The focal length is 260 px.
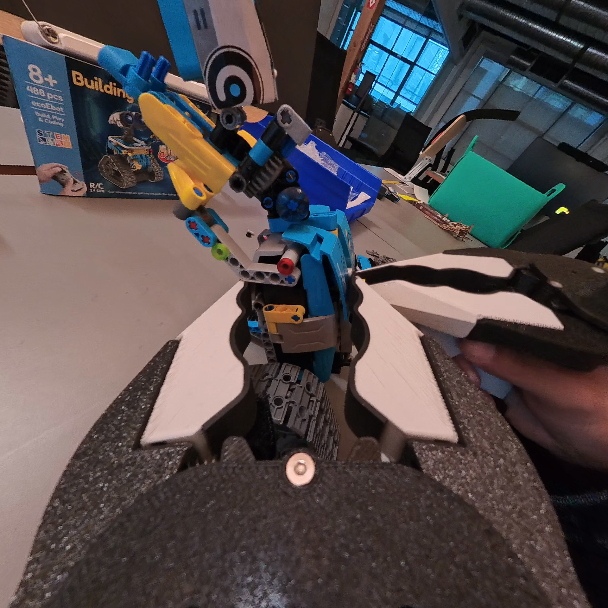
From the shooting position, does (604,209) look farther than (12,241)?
Yes

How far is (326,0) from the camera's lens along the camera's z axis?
4036 millimetres

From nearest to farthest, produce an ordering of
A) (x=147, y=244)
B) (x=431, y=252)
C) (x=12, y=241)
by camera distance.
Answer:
(x=12, y=241) < (x=147, y=244) < (x=431, y=252)

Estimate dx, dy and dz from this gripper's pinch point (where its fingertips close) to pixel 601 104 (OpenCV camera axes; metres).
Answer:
(4.866, -3.260, 4.024)

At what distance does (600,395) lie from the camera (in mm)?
131

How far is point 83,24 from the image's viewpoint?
0.239m

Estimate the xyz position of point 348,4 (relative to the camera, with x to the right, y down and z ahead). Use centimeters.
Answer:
(75.5, -508.4, 432.7)

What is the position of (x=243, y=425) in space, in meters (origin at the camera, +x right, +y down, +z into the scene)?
(-0.017, 0.034, 0.072)

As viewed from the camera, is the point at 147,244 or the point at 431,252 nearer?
the point at 147,244

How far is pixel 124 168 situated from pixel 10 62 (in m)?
0.106

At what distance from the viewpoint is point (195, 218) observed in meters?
0.114

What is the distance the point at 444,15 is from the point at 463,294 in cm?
651.6

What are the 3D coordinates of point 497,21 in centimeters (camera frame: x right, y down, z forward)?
(309.8, -452.2, 408.1)

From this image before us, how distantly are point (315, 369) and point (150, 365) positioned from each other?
0.376 feet

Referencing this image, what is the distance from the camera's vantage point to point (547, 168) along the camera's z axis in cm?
464.1

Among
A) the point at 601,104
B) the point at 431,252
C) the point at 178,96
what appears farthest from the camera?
the point at 601,104

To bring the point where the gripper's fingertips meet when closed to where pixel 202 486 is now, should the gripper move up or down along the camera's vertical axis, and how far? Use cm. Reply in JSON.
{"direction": "down", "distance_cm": 4.9}

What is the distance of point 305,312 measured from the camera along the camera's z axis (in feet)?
0.474

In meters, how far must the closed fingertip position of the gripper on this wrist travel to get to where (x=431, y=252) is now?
0.706

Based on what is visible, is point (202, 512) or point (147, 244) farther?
point (147, 244)

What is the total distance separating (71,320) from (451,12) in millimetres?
6807

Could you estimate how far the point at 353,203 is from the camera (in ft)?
1.857

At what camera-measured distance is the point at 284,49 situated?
0.382 meters

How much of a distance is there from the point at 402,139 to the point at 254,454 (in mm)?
3812

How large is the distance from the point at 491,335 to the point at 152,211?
384 mm

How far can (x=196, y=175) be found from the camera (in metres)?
0.111

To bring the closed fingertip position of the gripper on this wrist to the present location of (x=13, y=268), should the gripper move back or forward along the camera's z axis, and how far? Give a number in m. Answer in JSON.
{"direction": "forward", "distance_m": 0.057}
